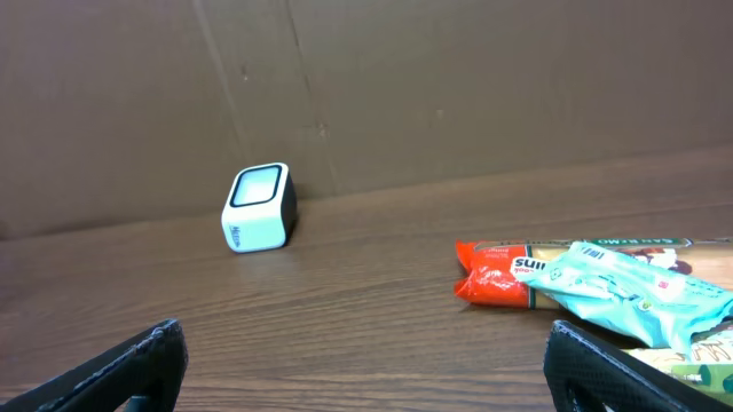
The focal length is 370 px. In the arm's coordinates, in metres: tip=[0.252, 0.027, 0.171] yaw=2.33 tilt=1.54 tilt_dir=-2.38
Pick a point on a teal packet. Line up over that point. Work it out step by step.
Teal packet: at (647, 302)
Where the gripper would land: below the picture
Offset right in the picture ≈ 0.166 m
Offset up in the picture ≈ 0.121 m
Picture right, in the arm's axes = (cos(yaw), sin(yaw)) = (cos(2.33), sin(2.33)) = (-0.688, 0.725)
Picture up, in the arm's axes = (-sin(yaw), cos(yaw)) = (-0.725, -0.688)
Move = offset right × picture right + offset up × picture up = 0.166 × (-0.688, 0.725) + 0.121 × (-0.725, -0.688) = (-0.202, 0.037) m
Target = tip + move = (0.252, 0.027) + (-0.202, 0.037) = (0.050, 0.064) m
Distance to move = √((-0.202)² + 0.037²) = 0.205 m
Already lined up (within 0.02 m)? 0.205 ≥ 0.02, so no
